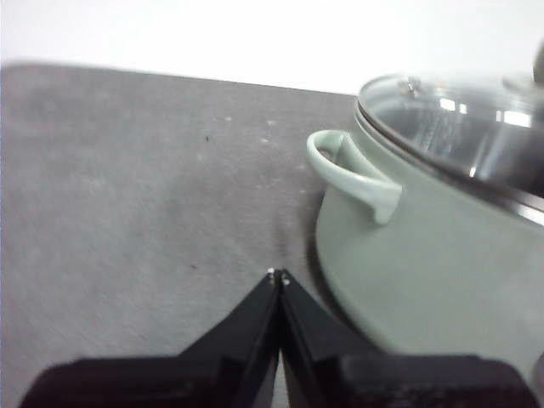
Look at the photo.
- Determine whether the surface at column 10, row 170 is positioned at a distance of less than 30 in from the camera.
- Yes
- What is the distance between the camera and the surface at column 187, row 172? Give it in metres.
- Roughly 0.424 m.
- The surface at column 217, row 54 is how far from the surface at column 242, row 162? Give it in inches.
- Straight line: 13.3 in.
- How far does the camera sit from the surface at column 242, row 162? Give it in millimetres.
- Looks like 463 mm.
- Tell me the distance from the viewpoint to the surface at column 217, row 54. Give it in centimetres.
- 70.7 cm from the camera.
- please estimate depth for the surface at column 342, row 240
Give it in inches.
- I'd say 10.1 in.
